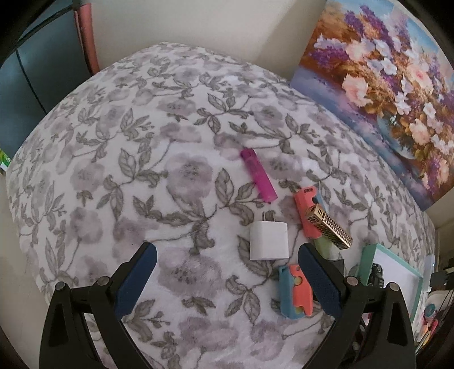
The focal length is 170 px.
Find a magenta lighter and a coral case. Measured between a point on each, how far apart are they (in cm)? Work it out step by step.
Magenta lighter: pixel (258, 176), depth ≈ 22.9 cm
Coral case: pixel (308, 211), depth ≈ 19.7 cm
Gap across the image ≈ 7.2 cm
Depth gap = 22.9 - 19.7 = 3.2 cm
Total distance = √(gap across the image² + depth gap²) = √(7.2² + 3.2²) = 7.9 cm
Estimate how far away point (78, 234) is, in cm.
17.0
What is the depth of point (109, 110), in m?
0.259
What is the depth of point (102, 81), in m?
0.304
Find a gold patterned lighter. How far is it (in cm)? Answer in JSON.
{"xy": [329, 227], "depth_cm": 18.1}
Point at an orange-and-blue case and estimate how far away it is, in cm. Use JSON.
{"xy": [295, 291], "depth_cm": 16.6}
